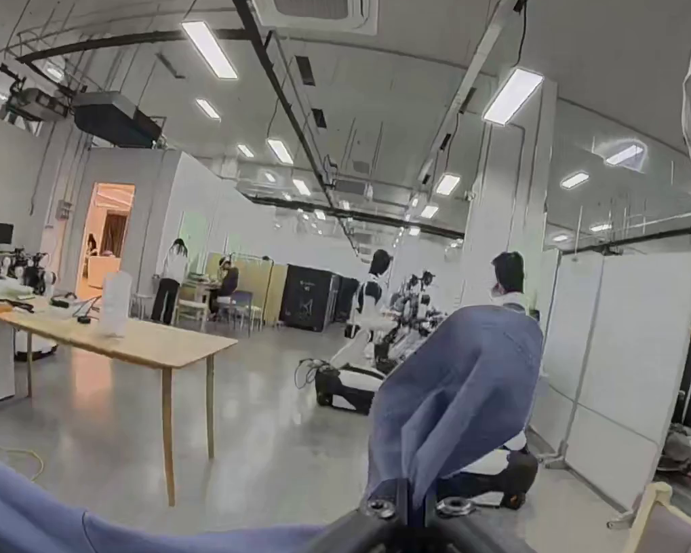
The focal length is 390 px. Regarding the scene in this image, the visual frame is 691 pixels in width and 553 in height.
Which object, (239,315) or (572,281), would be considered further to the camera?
(239,315)

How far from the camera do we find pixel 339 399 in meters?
3.520

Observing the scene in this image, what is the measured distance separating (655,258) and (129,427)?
385.5cm

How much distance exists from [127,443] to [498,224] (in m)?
5.300

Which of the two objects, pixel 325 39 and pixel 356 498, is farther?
pixel 325 39

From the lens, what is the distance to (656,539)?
518mm

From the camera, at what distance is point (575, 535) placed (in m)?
1.553

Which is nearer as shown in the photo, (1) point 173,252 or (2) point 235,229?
(1) point 173,252

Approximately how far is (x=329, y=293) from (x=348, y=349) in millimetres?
4327

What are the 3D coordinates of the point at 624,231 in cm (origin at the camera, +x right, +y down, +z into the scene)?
(635.3, -124.2, 728.6)

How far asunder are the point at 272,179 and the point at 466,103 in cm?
426.4

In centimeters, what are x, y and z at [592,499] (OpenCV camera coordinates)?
(167.6, 153.9, 197.9)

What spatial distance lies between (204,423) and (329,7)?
3.360 metres

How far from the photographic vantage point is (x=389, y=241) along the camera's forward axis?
26.687 ft

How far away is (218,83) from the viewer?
6.845 metres

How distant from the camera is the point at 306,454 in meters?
2.494

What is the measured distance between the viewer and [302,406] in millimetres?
3546

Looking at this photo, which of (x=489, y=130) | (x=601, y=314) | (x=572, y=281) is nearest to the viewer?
(x=601, y=314)

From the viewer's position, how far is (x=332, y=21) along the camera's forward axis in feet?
9.196

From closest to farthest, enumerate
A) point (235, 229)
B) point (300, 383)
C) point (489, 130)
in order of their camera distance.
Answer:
point (300, 383), point (489, 130), point (235, 229)

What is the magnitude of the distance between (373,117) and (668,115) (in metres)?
5.771

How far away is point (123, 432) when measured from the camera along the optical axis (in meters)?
2.275

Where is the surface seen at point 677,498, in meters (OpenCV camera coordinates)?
(2.514, 1.683, 1.839)
